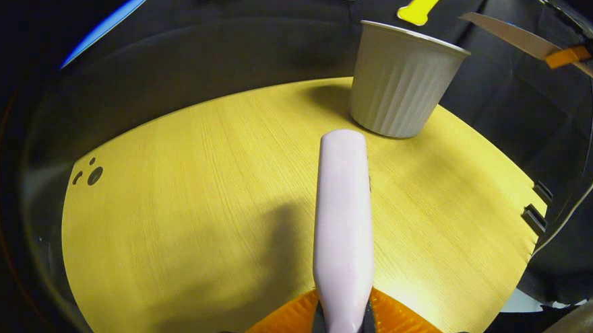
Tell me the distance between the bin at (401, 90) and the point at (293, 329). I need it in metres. 0.368 metres
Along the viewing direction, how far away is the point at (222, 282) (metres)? 0.194 metres
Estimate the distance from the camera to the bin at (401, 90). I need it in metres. 0.303 metres
